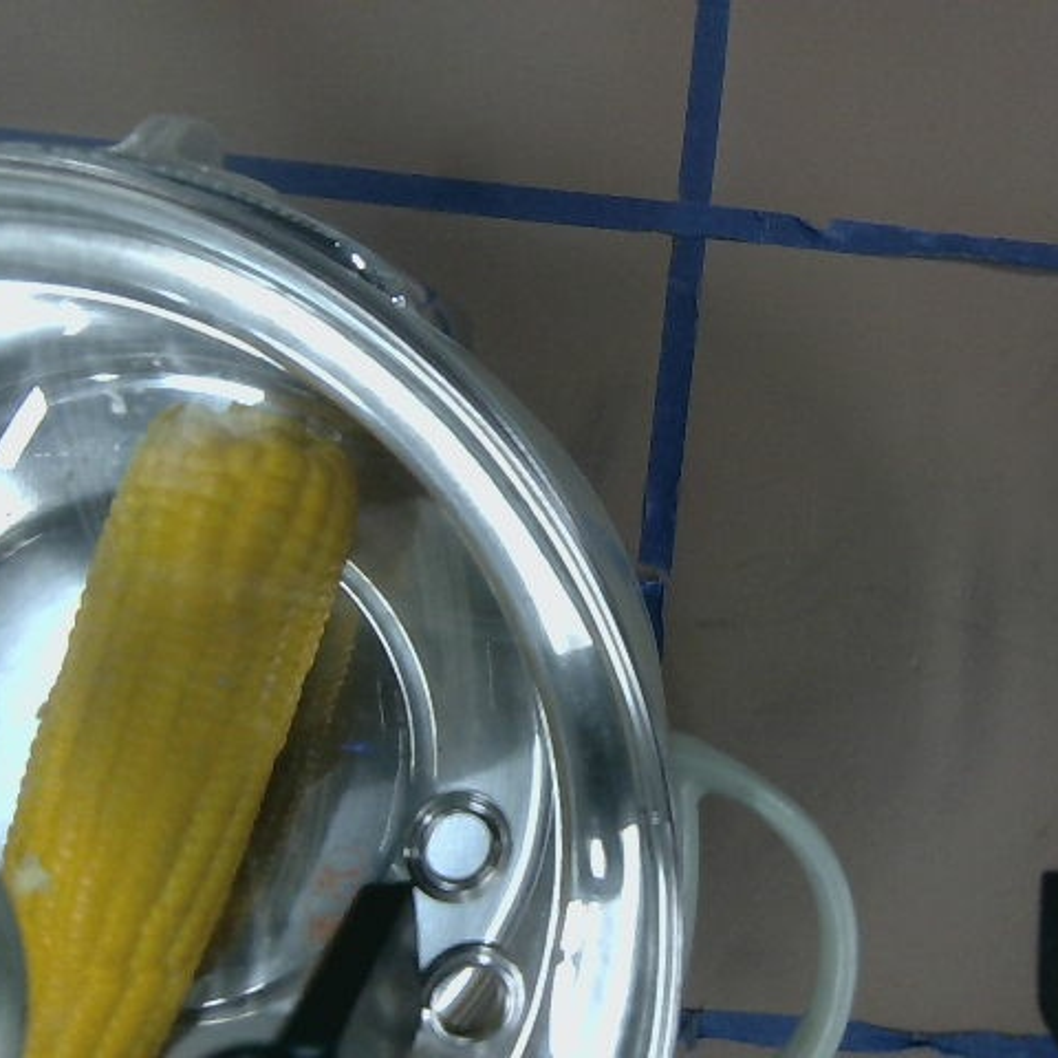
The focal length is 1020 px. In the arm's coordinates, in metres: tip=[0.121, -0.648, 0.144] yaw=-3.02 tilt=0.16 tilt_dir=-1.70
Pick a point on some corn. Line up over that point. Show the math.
Corn: at (228, 534)
Where the gripper would land: (671, 756)
Offset right in the picture ≈ -0.092 m
Offset up in the picture ≈ 0.062 m
Picture right, in the arm's axes = (cos(yaw), sin(yaw)) = (cos(-3.02), sin(-3.02)) = (-0.993, -0.121)
Picture up, in the arm's axes = (-sin(yaw), cos(yaw)) = (0.121, -0.993)
Move = offset right × picture right + offset up × picture up = -0.092 × (-0.993, -0.121) + 0.062 × (0.121, -0.993) = (0.099, -0.050) m
Target = tip + move = (0.121, -0.648) + (0.099, -0.050) = (0.220, -0.698) m
Distance to move = √(0.099² + (-0.050)²) = 0.111 m
Lined up already (within 0.02 m)? 0.111 ≥ 0.02, so no
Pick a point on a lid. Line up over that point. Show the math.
Lid: at (115, 287)
Where the gripper would land: (671, 756)
Offset right in the picture ≈ -0.102 m
Offset up in the picture ≈ 0.104 m
Picture right, in the arm's axes = (cos(yaw), sin(yaw)) = (cos(-3.02), sin(-3.02)) = (-0.993, -0.121)
Picture up, in the arm's axes = (-sin(yaw), cos(yaw)) = (0.121, -0.993)
Move = offset right × picture right + offset up × picture up = -0.102 × (-0.993, -0.121) + 0.104 × (0.121, -0.993) = (0.114, -0.091) m
Target = tip + move = (0.121, -0.648) + (0.114, -0.091) = (0.235, -0.739) m
Distance to move = √(0.114² + (-0.091)²) = 0.146 m
Lined up already (within 0.02 m)? 0.146 ≥ 0.02, so no
